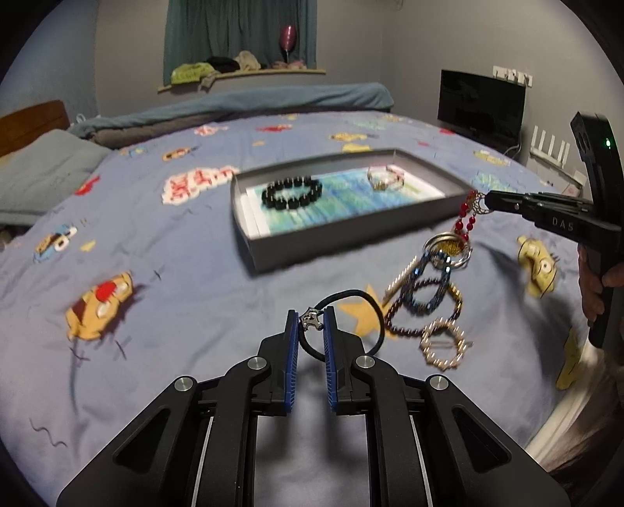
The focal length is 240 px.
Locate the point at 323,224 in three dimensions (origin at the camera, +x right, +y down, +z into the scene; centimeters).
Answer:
(1.0, -2.8, 20.3)

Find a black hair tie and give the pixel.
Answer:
[351, 300]

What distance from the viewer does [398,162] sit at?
396 mm

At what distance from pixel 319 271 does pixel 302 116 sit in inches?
39.05

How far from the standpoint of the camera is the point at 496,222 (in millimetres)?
258

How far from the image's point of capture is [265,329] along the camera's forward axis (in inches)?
6.40

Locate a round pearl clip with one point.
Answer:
(445, 343)

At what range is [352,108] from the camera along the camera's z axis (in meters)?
1.120

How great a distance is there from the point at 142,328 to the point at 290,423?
0.134m

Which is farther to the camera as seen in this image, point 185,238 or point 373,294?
point 185,238

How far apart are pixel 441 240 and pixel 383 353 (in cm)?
14.4

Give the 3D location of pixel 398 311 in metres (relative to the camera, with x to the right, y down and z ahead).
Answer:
(0.069, 0.042, 0.178)

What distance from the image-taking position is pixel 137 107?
144.0 cm

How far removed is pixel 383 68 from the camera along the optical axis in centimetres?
191.6

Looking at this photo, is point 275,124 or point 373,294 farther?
point 275,124

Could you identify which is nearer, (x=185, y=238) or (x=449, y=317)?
(x=449, y=317)

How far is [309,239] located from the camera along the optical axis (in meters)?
0.208

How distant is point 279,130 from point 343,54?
202.6 cm

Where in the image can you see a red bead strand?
[465, 218]

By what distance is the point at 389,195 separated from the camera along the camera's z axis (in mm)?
320
